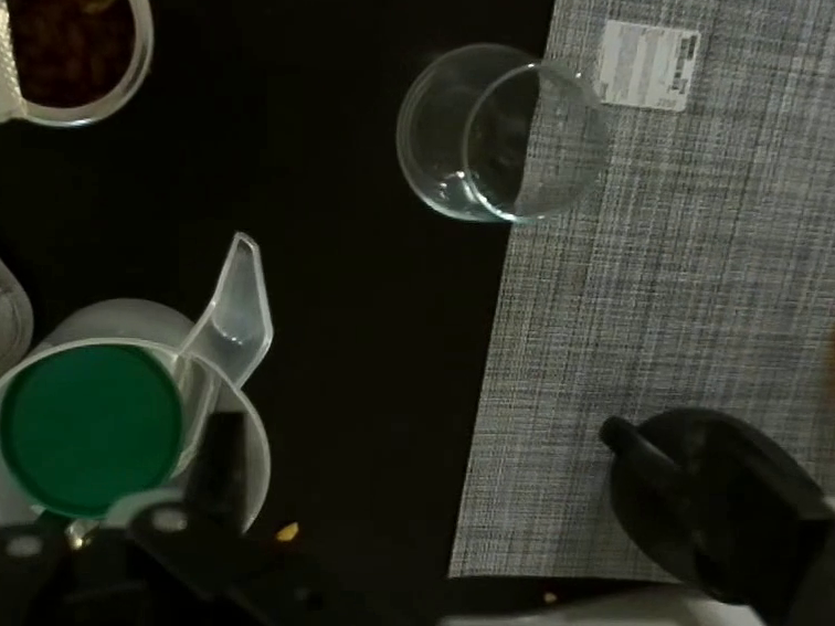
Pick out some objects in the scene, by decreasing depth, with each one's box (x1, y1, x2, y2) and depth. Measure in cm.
1. white paper label: [596, 20, 700, 112]; 47.5 cm
2. clear drinking glass: [397, 44, 609, 222]; 46.1 cm

